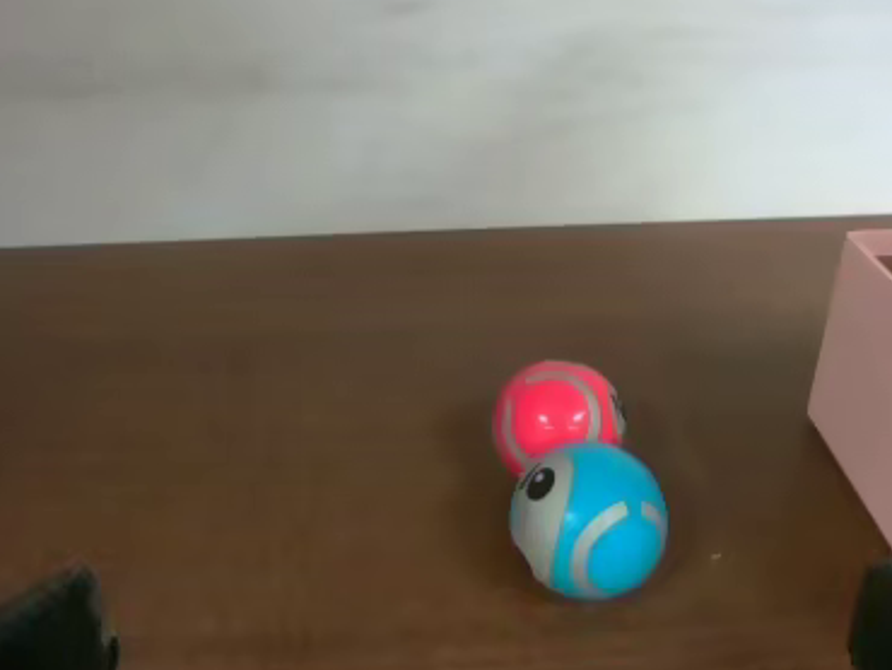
The horizontal offset in the image from the tool tip to the blue ball at pixel x=587, y=512 is 1.4 inches right.
Depth-wise, along the approach, the red ball at pixel x=560, y=403 lies in front of the fingers by 8.3 inches.
Seen from the camera, the blue ball at pixel x=587, y=512 lies at a depth of 10.8 inches.
For the fingers to line up with the red ball at pixel x=560, y=403, the hand should shift 1.2 inches right.
